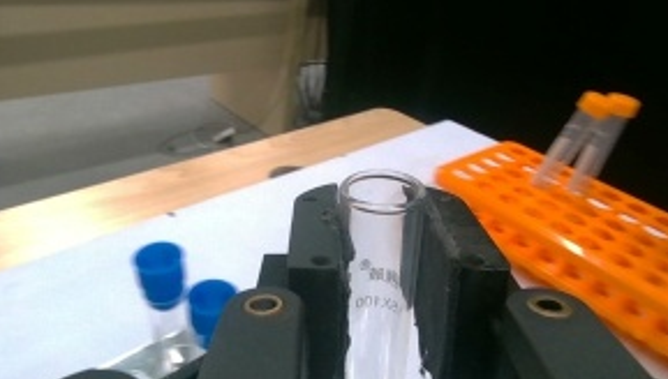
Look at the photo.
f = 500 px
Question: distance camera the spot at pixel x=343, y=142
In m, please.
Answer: 0.600

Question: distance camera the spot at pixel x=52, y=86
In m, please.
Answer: 1.390

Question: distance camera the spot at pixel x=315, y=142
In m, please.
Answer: 0.591

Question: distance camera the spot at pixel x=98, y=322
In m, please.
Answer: 0.291

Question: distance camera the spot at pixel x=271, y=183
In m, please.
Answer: 0.458

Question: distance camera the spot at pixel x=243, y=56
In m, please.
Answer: 1.751

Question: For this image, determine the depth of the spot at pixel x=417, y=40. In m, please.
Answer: 1.435

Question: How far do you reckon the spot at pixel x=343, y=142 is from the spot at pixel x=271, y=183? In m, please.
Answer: 0.165

